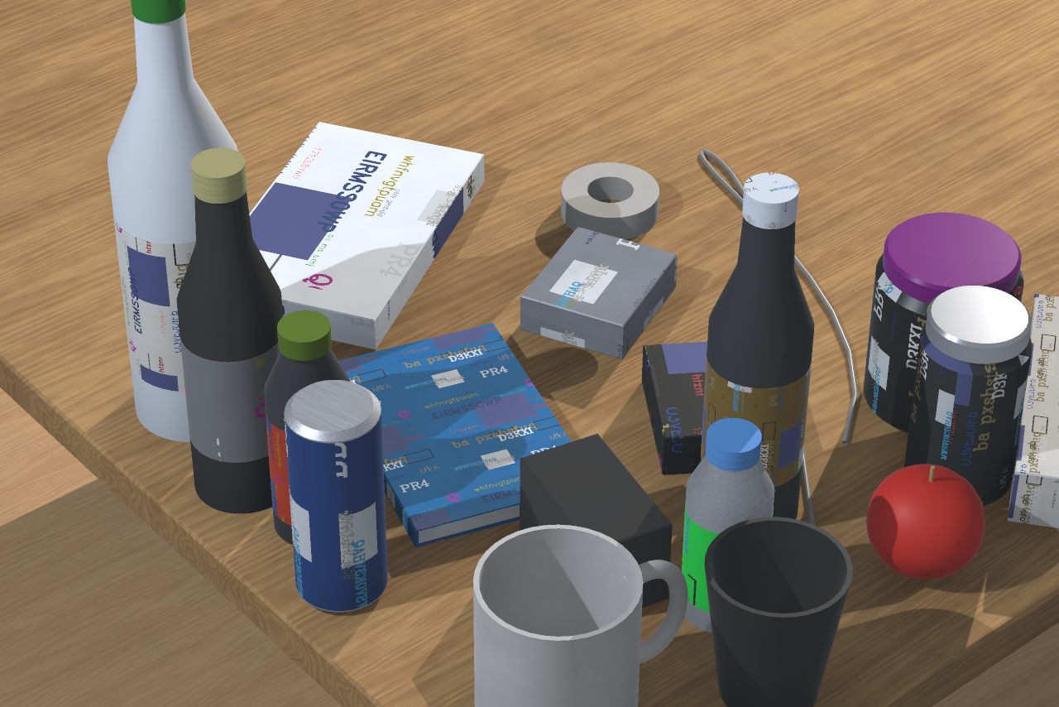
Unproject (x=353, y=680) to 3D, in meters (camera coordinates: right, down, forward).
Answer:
(-0.098, 0.182, 1.447)

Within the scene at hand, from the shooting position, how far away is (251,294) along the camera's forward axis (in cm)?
147.1

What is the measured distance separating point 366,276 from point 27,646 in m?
0.883

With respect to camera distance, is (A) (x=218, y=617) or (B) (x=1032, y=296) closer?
(B) (x=1032, y=296)

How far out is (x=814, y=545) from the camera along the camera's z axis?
1.415 meters

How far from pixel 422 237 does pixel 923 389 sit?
38.5 centimetres

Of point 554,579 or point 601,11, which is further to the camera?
point 601,11

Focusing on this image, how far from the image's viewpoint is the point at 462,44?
1983 millimetres

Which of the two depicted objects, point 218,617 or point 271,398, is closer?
point 271,398

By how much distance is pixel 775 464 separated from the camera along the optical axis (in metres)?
1.506

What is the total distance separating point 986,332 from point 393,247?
42.9cm

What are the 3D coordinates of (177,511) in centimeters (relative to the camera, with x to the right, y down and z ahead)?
(-21.0, 9.4, 155.8)

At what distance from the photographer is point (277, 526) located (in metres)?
1.537

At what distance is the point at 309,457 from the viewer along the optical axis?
1.416m

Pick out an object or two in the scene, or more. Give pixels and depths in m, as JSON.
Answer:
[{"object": "mug", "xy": [563, 602], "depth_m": 1.427}]

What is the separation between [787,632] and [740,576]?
0.232 ft

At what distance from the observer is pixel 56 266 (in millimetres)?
1753

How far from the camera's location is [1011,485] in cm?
158.0
